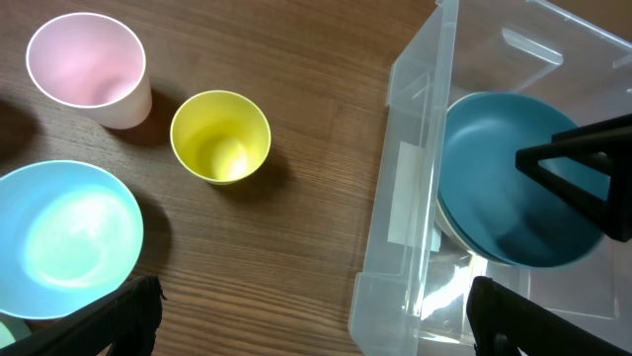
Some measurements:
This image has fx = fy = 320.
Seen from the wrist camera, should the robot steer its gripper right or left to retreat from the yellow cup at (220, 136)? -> right
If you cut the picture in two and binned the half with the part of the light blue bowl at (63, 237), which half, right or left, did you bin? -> left
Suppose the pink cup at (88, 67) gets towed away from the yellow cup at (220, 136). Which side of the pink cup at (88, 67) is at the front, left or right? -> left
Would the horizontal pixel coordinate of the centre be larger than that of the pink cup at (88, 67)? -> yes
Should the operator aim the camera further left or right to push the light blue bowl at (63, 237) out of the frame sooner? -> right
